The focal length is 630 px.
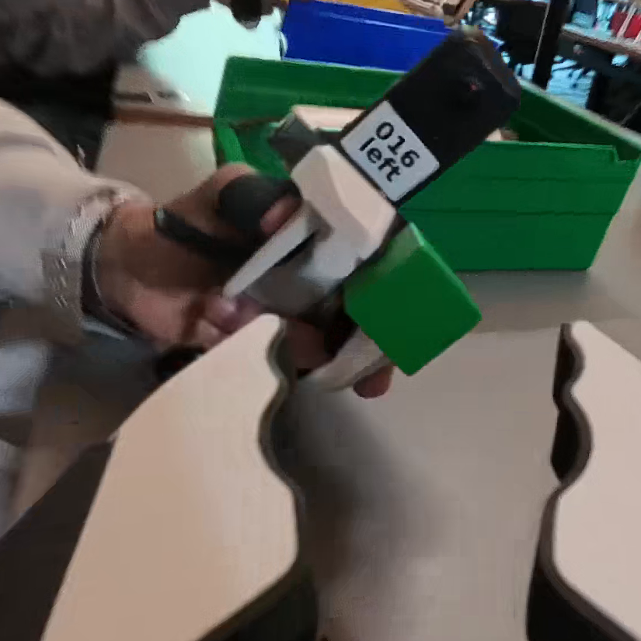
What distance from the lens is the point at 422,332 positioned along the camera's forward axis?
157mm

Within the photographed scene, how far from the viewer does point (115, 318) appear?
0.31 metres

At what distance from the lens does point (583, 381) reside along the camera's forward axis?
0.332 feet

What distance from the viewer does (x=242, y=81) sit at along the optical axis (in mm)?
560

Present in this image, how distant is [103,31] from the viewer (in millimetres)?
937

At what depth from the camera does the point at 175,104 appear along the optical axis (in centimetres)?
76.7

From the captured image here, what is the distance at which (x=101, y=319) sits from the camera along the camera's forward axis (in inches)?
12.37

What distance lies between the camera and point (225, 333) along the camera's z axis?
10.40 inches

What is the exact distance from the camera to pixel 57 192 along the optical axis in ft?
1.01

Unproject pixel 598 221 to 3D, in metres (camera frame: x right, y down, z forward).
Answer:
(0.217, -0.077, 0.459)

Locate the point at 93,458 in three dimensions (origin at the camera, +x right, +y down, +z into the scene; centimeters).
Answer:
(-3.1, 2.0, 9.6)
